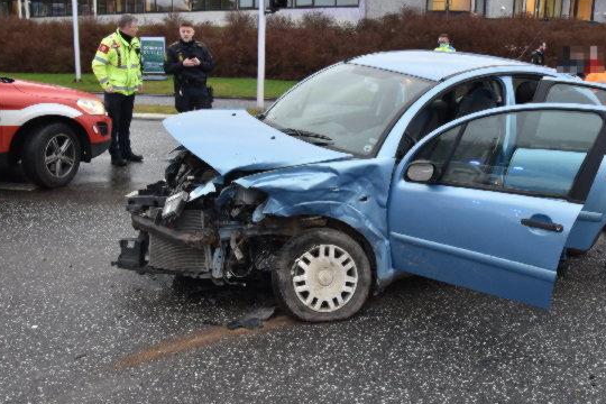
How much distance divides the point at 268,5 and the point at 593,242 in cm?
1109

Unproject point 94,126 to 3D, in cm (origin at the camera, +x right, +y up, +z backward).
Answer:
(-247, 90, -753)

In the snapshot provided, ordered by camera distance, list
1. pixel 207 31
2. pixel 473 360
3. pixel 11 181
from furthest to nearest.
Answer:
1. pixel 207 31
2. pixel 11 181
3. pixel 473 360

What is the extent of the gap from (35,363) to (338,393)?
161cm

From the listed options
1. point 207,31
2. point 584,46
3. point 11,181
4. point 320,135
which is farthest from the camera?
point 207,31

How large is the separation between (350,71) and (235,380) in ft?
8.67

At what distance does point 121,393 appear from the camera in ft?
10.3

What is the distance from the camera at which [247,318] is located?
387cm

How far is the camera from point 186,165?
176 inches

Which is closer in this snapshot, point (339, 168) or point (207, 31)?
point (339, 168)

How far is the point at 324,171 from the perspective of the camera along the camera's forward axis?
367 cm

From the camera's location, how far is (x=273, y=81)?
25079 mm

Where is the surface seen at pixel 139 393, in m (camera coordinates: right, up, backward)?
(-0.79, -0.93, -3.13)

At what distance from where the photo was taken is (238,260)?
3.80 m

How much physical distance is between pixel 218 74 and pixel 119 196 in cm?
2111

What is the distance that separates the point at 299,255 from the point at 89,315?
137 cm

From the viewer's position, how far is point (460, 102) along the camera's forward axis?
444 centimetres

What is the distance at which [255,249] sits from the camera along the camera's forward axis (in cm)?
391

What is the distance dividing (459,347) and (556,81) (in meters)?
2.16

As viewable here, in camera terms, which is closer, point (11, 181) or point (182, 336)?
point (182, 336)

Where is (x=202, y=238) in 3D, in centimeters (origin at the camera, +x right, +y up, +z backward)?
(-58, -21, -370)

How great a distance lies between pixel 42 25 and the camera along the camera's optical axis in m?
29.5

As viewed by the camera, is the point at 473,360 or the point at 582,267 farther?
the point at 582,267
